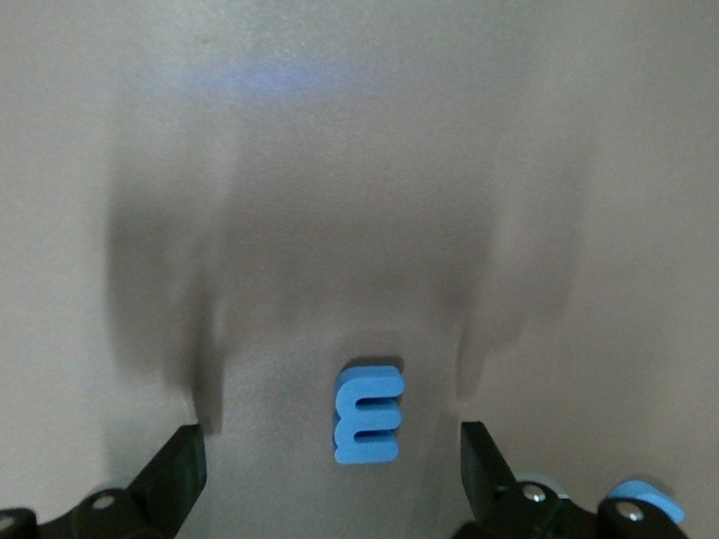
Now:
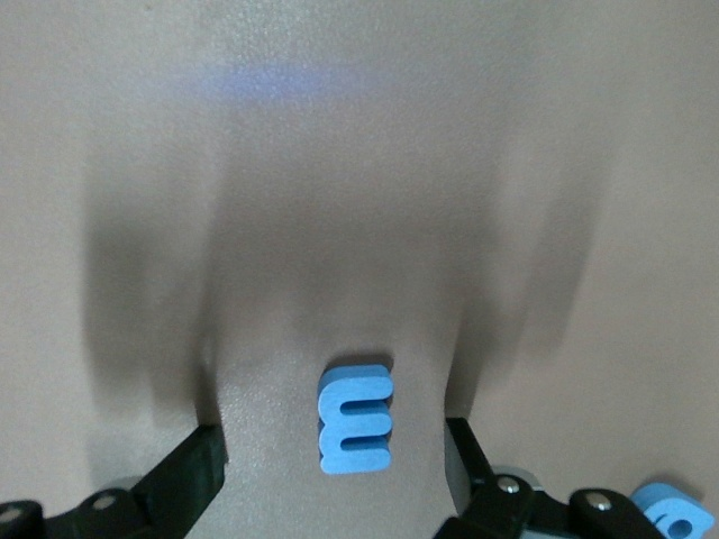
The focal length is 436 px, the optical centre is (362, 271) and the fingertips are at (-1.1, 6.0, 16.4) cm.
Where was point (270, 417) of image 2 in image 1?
[289, 409]
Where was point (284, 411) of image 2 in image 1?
[303, 405]
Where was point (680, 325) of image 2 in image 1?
[657, 327]
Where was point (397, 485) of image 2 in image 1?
[402, 475]
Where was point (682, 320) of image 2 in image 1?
[659, 323]
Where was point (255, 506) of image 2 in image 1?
[271, 492]
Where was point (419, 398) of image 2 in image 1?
[426, 395]
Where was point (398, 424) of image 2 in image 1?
[406, 420]
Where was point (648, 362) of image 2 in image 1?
[629, 362]
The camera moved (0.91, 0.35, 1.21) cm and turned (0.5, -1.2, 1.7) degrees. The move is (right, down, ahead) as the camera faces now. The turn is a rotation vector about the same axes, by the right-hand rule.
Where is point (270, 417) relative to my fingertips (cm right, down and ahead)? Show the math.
In image 1: (289, 409)
Lens distortion: small
With the camera's turn undone = (289, 409) rotated by (-0.5, 1.2, -1.7) degrees = (302, 415)
Disparity in x = 302 − 270 = 32 px
Pixels from centre = 302 − 362 = -60 px
Depth = (focal length × move right − pixels from centre × move ahead) ÷ disparity = (436 × 0.91 − (-60) × 1.21) ÷ 32 = (396.76 − (-72.6)) ÷ 32 = 469.36 ÷ 32 = 14.7 cm
Right of the camera = (x − centre x) × depth ÷ focal length = (270 − 362) × 14.7 ÷ 436 = -3.1 cm
Down from the camera = (y − centre y) × depth ÷ focal length = (417 − 271) × 14.7 ÷ 436 = 4.9 cm
From the fingertips = (right, down, depth) − fingertips = (-3.1, 4.9, 14.7) − (-1.1, 6.0, 16.4) = (-2.0, -1.1, -1.7) cm
Between the fingers? maybe
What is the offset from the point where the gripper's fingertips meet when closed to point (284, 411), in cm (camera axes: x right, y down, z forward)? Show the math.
In image 1: (303, 405)
Lens distortion: small
With the camera's turn undone = (303, 405) rotated by (-0.5, 1.2, -1.7) degrees = (316, 410)
Disparity in x = 316 − 284 = 32 px
Pixels from centre = 316 − 362 = -46 px
Depth = (focal length × move right − pixels from centre × move ahead) ÷ disparity = (436 × 0.91 − (-46) × 1.21) ÷ 32 = (396.76 − (-55.66)) ÷ 32 = 452.42 ÷ 32 = 14.1 cm
Right of the camera = (x − centre x) × depth ÷ focal length = (284 − 362) × 14.1 ÷ 436 = -2.5 cm
Down from the camera = (y − centre y) × depth ÷ focal length = (411 − 271) × 14.1 ÷ 436 = 4.5 cm
From the fingertips = (right, down, depth) − fingertips = (-2.5, 4.5, 14.1) − (-1.1, 6.0, 16.4) = (-1.4, -1.5, -2.3) cm
Between the fingers? maybe
